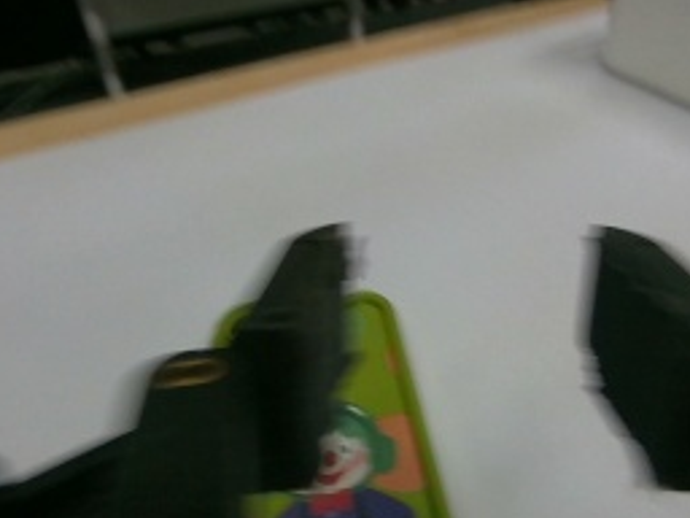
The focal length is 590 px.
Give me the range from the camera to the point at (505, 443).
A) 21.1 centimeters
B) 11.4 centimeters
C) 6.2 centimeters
A
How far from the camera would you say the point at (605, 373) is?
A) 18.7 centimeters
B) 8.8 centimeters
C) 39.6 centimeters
B
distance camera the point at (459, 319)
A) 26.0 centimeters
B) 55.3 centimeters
A
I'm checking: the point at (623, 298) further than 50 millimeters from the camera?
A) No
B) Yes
B
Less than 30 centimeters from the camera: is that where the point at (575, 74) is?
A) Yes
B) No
B
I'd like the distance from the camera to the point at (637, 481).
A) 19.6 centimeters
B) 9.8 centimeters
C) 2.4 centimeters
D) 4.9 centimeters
A
